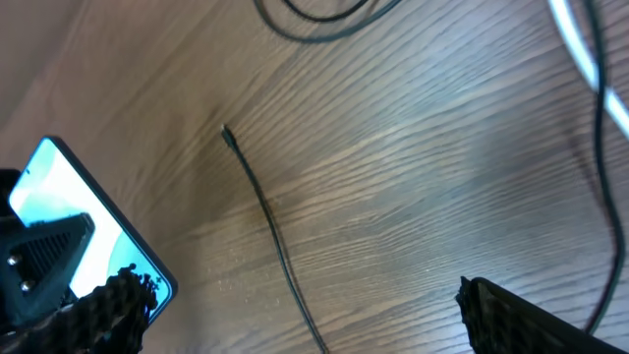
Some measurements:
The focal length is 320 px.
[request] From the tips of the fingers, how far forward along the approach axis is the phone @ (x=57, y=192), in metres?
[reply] 0.137 metres
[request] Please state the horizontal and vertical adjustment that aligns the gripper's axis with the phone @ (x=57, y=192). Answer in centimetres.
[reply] 19.1 centimetres to the left and 3.9 centimetres down
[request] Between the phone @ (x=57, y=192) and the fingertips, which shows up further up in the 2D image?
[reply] the phone @ (x=57, y=192)
